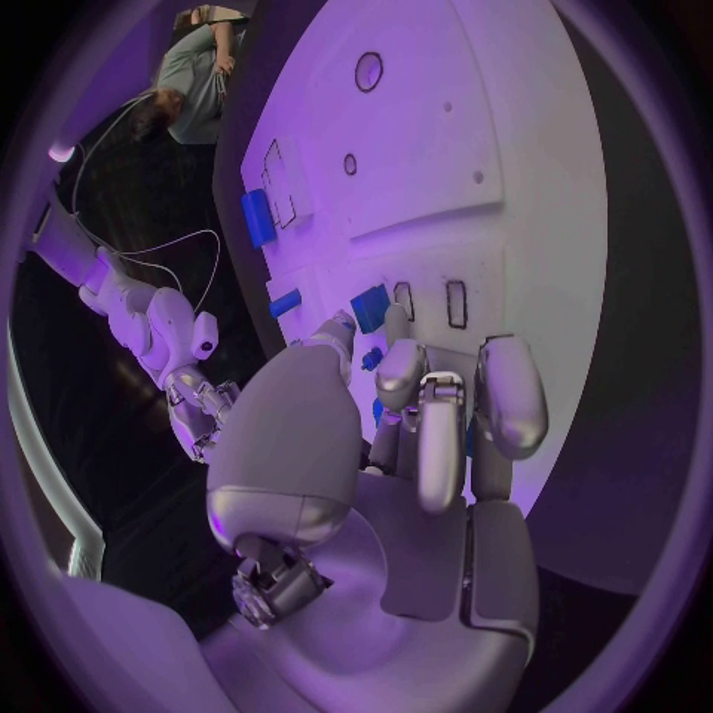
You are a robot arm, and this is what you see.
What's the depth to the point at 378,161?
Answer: Approx. 9.9 centimeters
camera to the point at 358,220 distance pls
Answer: Approx. 13.0 centimeters
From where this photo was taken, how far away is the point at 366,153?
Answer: Approx. 10.1 centimeters
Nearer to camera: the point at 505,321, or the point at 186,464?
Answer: The point at 505,321
